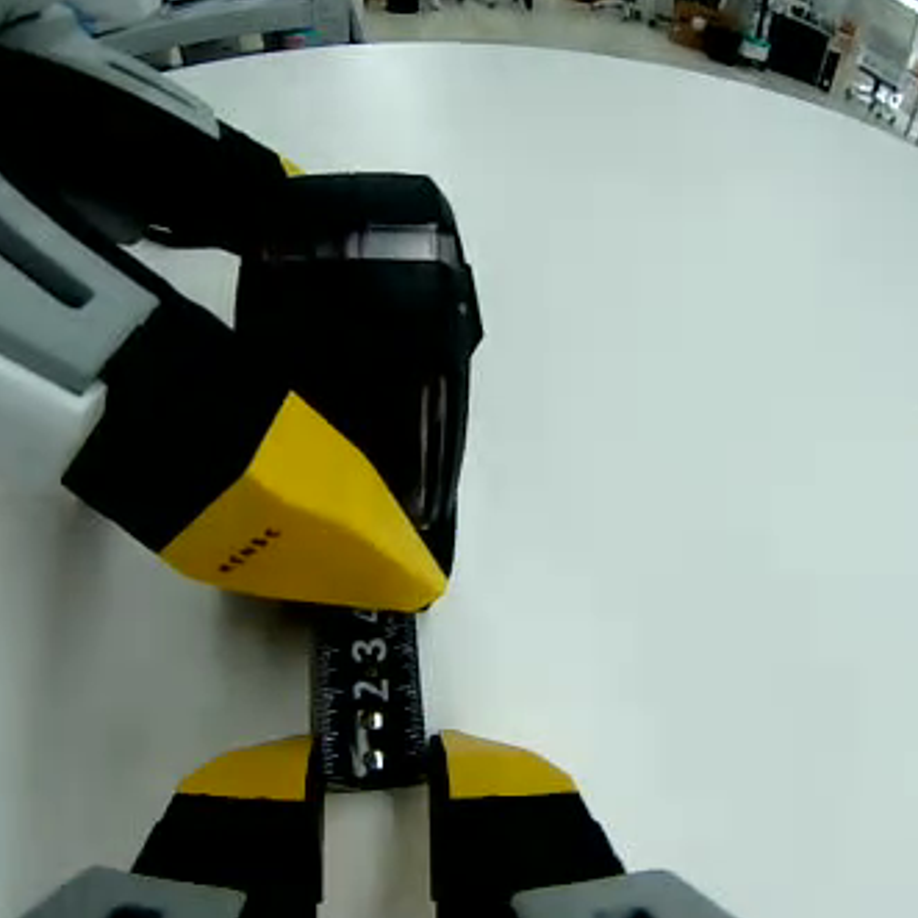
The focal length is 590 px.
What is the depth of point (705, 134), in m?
0.337
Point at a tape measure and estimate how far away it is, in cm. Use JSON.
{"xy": [367, 725], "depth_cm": 11.1}
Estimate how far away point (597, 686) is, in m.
0.134
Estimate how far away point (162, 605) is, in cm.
14.8
